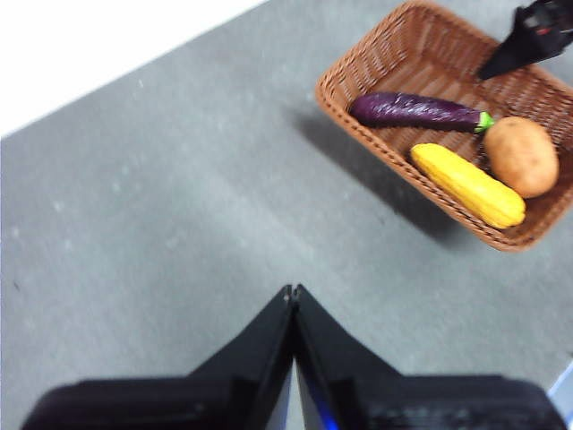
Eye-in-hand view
Q: Can you tell how far the round brown potato at (x=520, y=155) is from the camera?
A: 45.4 cm
B: 10.2 cm
C: 95.8 cm
D: 21.5 cm
A: A
Q: Can you tell how far the surface at (x=289, y=121) is from the camera?
A: 123.3 cm
B: 64.8 cm
A: B
Q: Can you tell how far the surface at (x=312, y=252) is from the camera?
A: 91.0 cm
B: 52.3 cm
C: 158.5 cm
D: 275.9 cm
A: B
Q: Can you tell how far the surface at (x=343, y=270) is from the camera?
A: 72.9 cm
B: 50.7 cm
A: B
Q: Can you tell how far the purple eggplant at (x=415, y=111) is from the camera?
A: 7.8 cm
B: 14.7 cm
C: 51.8 cm
D: 27.6 cm
A: C
Q: Can you tell how far the surface at (x=23, y=223) is from the camera?
A: 38.5 cm
B: 129.0 cm
C: 86.2 cm
D: 57.6 cm
A: D
Q: Work out how far the surface at (x=557, y=97) is from the camera's viewpoint.
A: 47.2 cm
B: 100.1 cm
C: 212.7 cm
D: 451.5 cm
A: A
